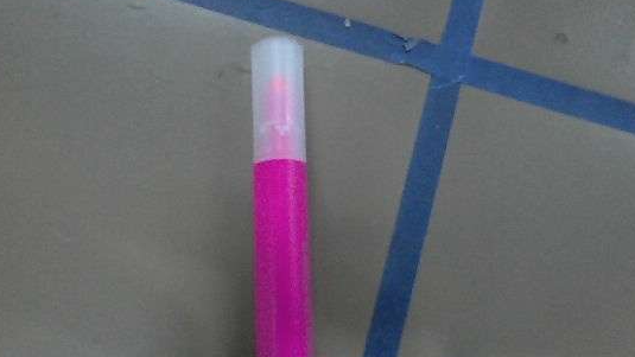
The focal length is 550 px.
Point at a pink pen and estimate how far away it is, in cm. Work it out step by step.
Pixel: (281, 208)
Edges: (255, 259), (309, 258)
Apparent size = sqrt((309 - 255)^2 + (259 - 258)^2) = 54 px
Real size: about 1.5 cm
Distance = focal length * real size / apparent size = 550 * 1.5 / 54 = 15.3 cm
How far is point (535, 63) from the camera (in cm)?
17.5
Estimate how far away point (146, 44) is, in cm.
16.8
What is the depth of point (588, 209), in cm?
17.1
